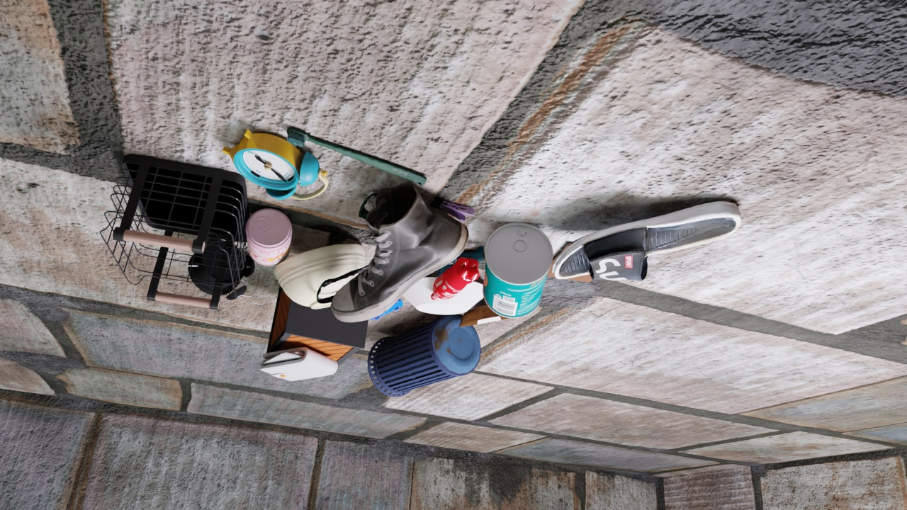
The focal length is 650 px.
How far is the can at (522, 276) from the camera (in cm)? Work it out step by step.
Opposite edges: (516, 222), (516, 317)
Real size across the line of sight ≈ 14.8 cm
Apparent size = 317 − 222 = 95 px
Distance from the camera = focal length × real size ÷ apparent size = 650 × 14.8 ÷ 95 = 101.3 cm
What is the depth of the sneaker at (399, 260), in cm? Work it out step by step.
Opposite edges: (334, 316), (462, 222)
Real size across the line of sight ≈ 22.6 cm
Apparent size = √((462 − 334)² + (316 − 222)²) = 159 px
Distance from the camera = focal length × real size ÷ apparent size = 650 × 22.6 ÷ 159 = 92.4 cm
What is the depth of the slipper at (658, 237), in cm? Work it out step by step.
Opposite edges: (551, 272), (740, 225)
Real size across the line of sight ≈ 27.0 cm
Apparent size = √((740 − 551)² + (272 − 225)²) = 195 px
Distance from the camera = focal length × real size ÷ apparent size = 650 × 27.0 ÷ 195 = 90.0 cm
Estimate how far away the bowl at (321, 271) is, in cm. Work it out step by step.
Opposite edges: (276, 280), (374, 248)
Real size across the line of sight ≈ 16.8 cm
Apparent size = √((374 − 276)² + (280 − 248)²) = 103 px
Distance from the camera = focal length × real size ÷ apparent size = 650 × 16.8 ÷ 103 = 106.0 cm
